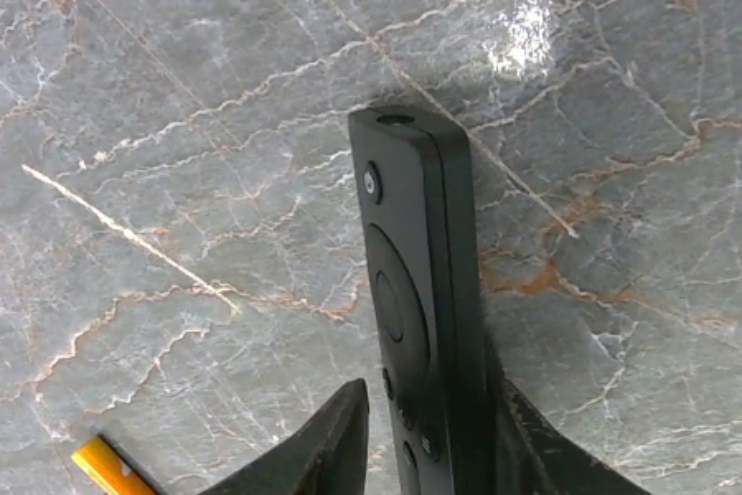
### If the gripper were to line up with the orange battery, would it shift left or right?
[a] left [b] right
a

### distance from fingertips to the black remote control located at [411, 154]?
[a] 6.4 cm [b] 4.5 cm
a

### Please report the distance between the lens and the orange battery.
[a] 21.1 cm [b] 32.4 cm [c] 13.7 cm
a

